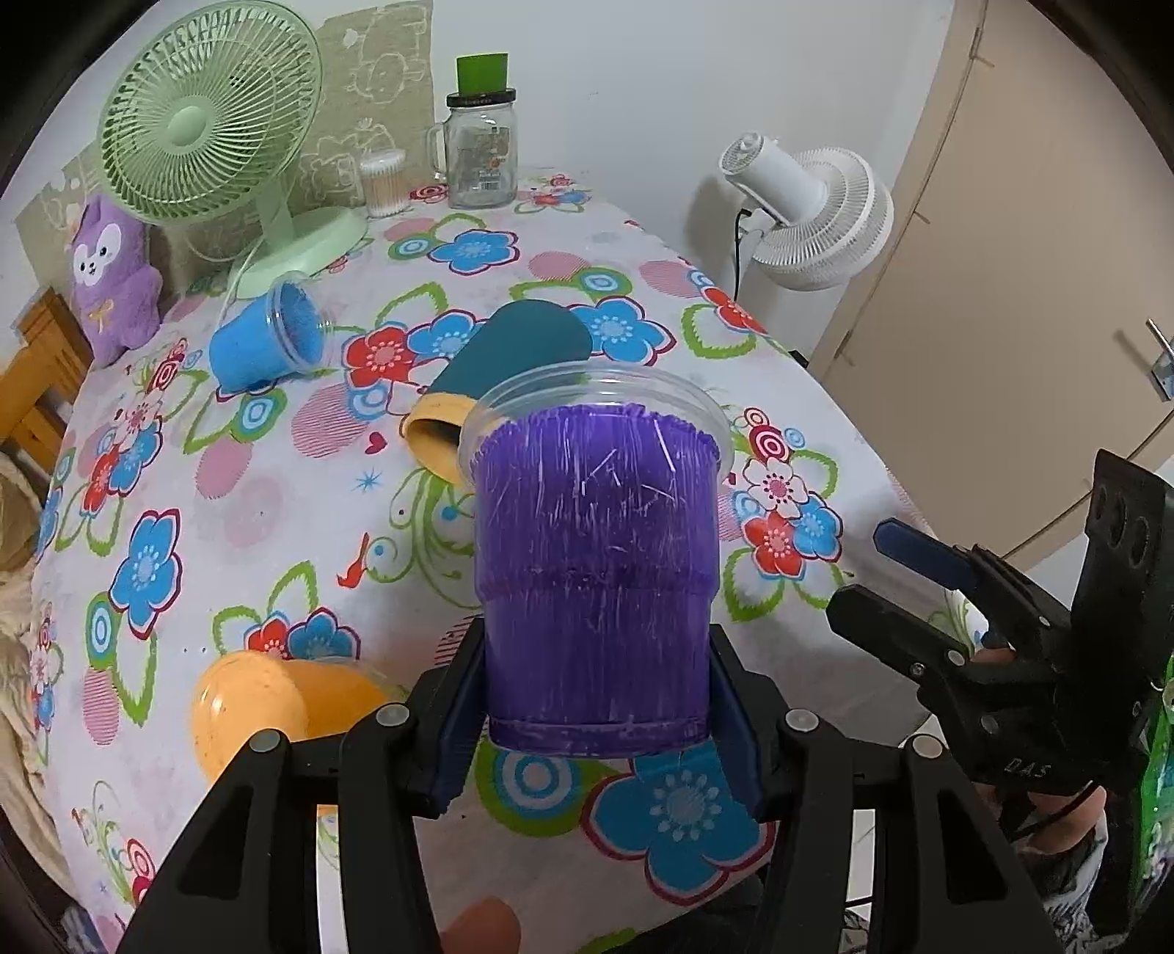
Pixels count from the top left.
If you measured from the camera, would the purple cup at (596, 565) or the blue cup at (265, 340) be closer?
purple cup

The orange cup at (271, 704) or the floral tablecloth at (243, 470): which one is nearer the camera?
orange cup

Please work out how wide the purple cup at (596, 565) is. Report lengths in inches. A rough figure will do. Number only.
2

